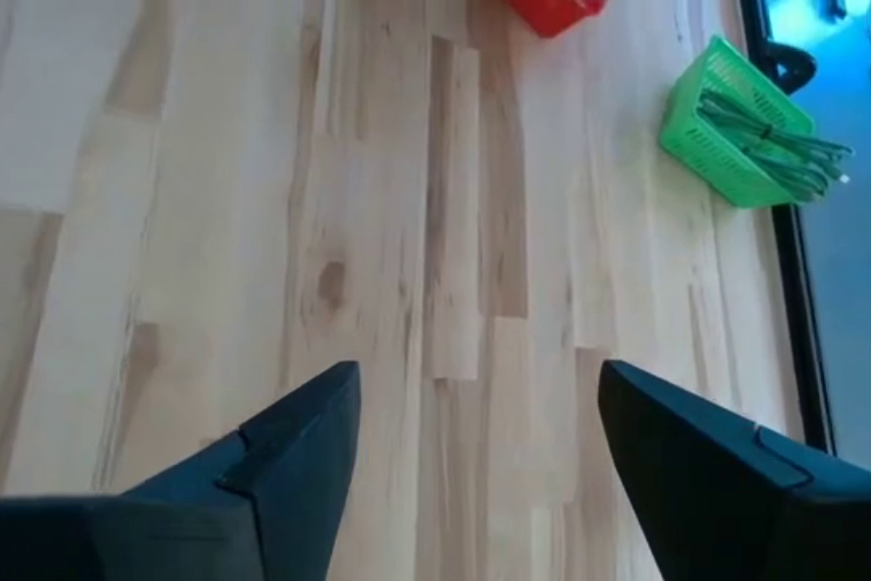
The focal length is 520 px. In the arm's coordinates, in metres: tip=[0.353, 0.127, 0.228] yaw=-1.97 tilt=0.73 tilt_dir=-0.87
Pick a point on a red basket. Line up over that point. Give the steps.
Red basket: pixel (545, 23)
Where the gripper would land: (311, 418)
Gap right in the image ≈ 0.180 m
Gap up in the image ≈ 0.346 m
Image right, in the arm's axes = (cos(yaw), sin(yaw)) = (cos(-1.97), sin(-1.97)) = (-0.389, -0.921)
Image up, in the arm's axes = (-sin(yaw), cos(yaw)) = (0.921, -0.389)
Move = gap right · image right + gap up · image up = 0.180 · (-0.389, -0.921) + 0.346 · (0.921, -0.389) = (0.249, -0.300) m
Target = tip + move = (0.353, 0.127) + (0.249, -0.300) = (0.602, -0.173) m
Distance to move = √(0.249² + (-0.300)²) = 0.390 m
Already lined up (within 0.02 m)? 0.390 ≥ 0.02, so no
